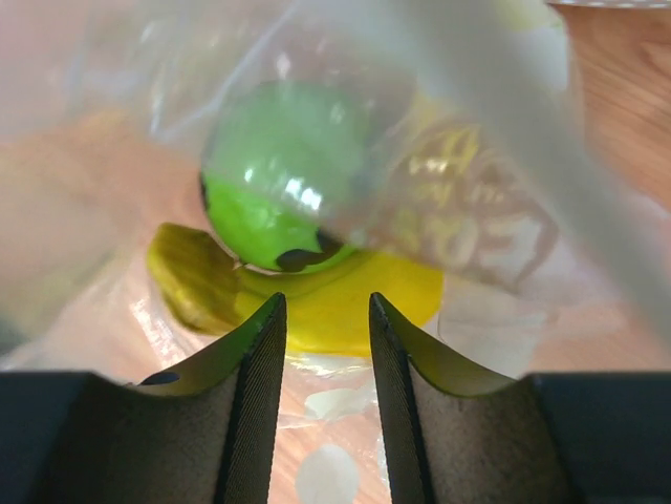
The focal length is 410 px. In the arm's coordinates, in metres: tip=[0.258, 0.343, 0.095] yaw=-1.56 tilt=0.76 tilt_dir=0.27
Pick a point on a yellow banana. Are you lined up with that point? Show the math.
Yellow banana: at (356, 310)
Spot straight below the gripper: (345, 286)
Error right in the picture ~ 0.005 m
Error up in the picture ~ -0.009 m
Picture right, in the arm's axes = (cos(yaw), sin(yaw)) = (cos(-1.56), sin(-1.56)) = (0.011, -1.000)
Picture up, in the arm's axes = (-sin(yaw), cos(yaw)) = (1.000, 0.011)
Move = error right * picture right + error up * picture up = 0.005 * (0.011, -1.000) + (-0.009) * (1.000, 0.011) = (-0.009, -0.005) m
Goal = tip + move = (0.258, 0.343) + (-0.009, -0.005) = (0.249, 0.338) m
Distance to move = sqrt((-0.009)**2 + (-0.005)**2) = 0.010 m
Lined up (within 0.02 m)? 0.010 < 0.02, so yes
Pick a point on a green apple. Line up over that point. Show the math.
Green apple: at (276, 189)
Spot straight below the gripper: (345, 286)
Error right in the picture ~ -0.027 m
Error up in the picture ~ 0.042 m
Picture right, in the arm's axes = (cos(yaw), sin(yaw)) = (cos(-1.56), sin(-1.56)) = (0.011, -1.000)
Picture up, in the arm's axes = (-sin(yaw), cos(yaw)) = (1.000, 0.011)
Move = error right * picture right + error up * picture up = -0.027 * (0.011, -1.000) + 0.042 * (1.000, 0.011) = (0.042, 0.027) m
Goal = tip + move = (0.258, 0.343) + (0.042, 0.027) = (0.300, 0.370) m
Distance to move = sqrt(0.042**2 + 0.027**2) = 0.050 m
Lined up to begin with (within 0.02 m)? 0.050 >= 0.02, so no
